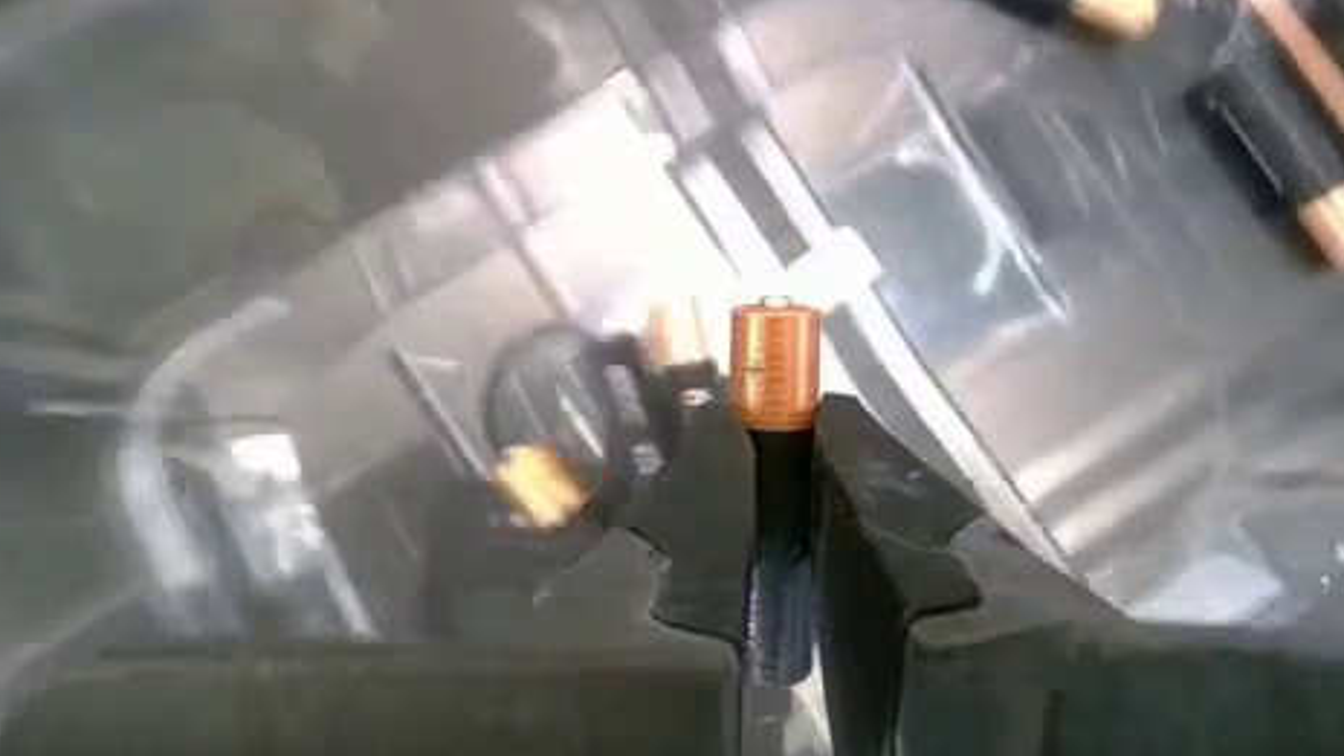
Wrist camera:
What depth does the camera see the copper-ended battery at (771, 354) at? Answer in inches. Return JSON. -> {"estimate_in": 3.9}
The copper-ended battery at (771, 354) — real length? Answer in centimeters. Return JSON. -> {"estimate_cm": 1.4}
